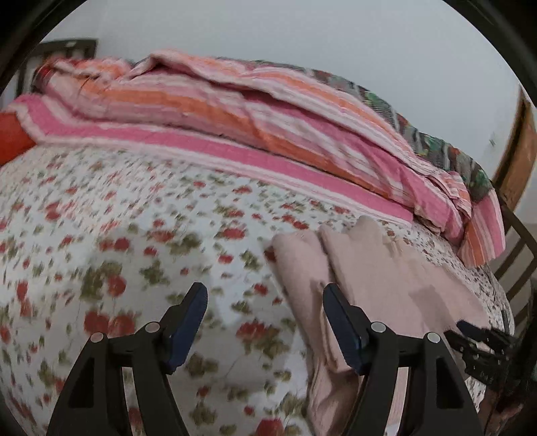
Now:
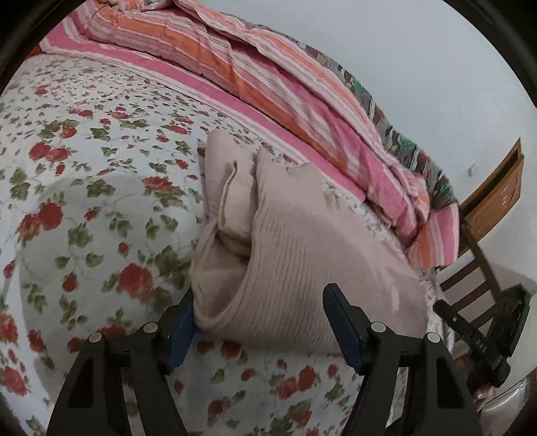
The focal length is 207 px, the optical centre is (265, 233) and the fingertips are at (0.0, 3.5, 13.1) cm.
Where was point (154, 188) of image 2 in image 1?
[250, 341]
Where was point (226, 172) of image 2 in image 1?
[314, 294]
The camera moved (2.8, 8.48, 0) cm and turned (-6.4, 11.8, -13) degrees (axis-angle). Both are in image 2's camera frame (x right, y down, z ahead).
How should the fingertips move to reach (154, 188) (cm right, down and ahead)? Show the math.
Same point in image 1: (250, 341)
Lens distortion: too large to triangulate
Estimated depth ~ 13.0 cm
Right of the camera ~ -7.9 cm
Down from the camera ~ -3.2 cm
Offset = (right, down, depth) - fingertips = (-7.9, -3.2, 13.0) - (0.0, 3.5, 13.1) = (-7.9, -6.7, -0.1) cm
Between the fingers? no
